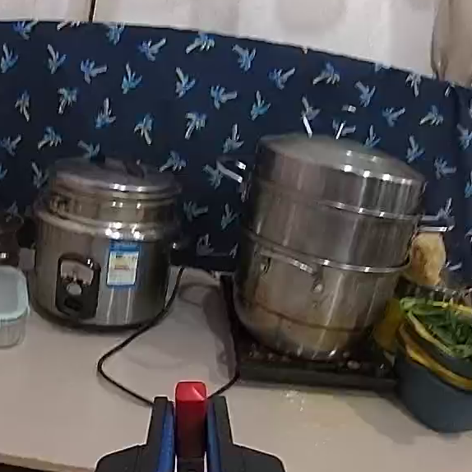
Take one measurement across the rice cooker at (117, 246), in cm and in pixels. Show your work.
Physical size: about 22.4 cm
Edges: (36, 239), (170, 251)
Size in the image = sqrt((170 - 36)^2 + (251 - 239)^2) = 135 px
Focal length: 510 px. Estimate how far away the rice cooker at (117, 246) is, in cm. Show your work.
Distance = focal length * physical size / size in the image = 510 * 22.4 / 135 = 84.6 cm
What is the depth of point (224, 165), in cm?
103.3
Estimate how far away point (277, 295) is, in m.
0.756
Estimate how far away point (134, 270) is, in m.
0.812
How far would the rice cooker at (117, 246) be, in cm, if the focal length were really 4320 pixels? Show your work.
Distance = focal length * physical size / size in the image = 4320 * 22.4 / 135 = 716.8 cm
